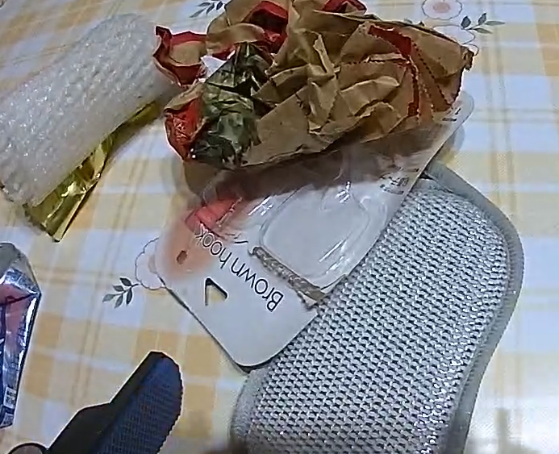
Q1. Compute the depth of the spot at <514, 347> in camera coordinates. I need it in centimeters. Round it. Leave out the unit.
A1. 19

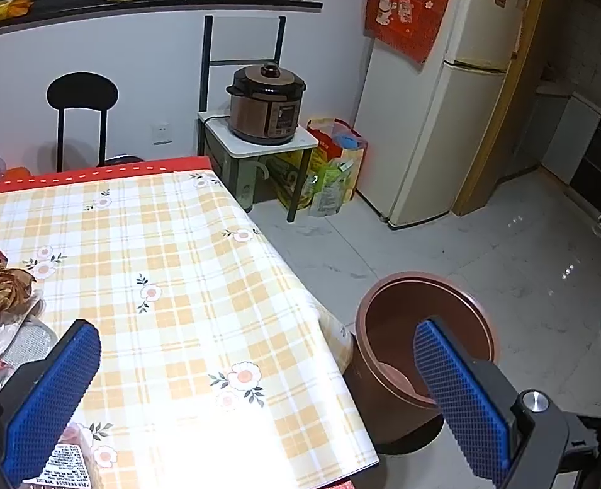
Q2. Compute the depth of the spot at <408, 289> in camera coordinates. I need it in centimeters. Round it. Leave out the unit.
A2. 68

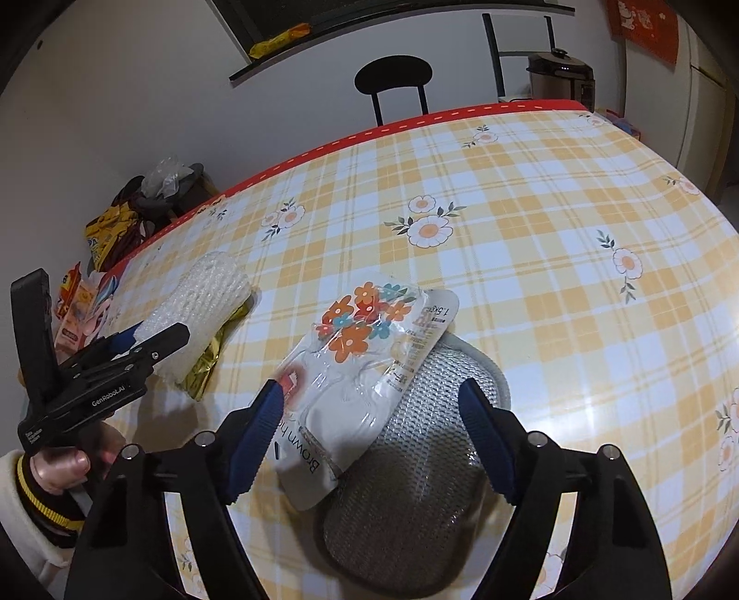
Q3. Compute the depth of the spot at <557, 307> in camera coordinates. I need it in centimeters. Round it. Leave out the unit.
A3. 16

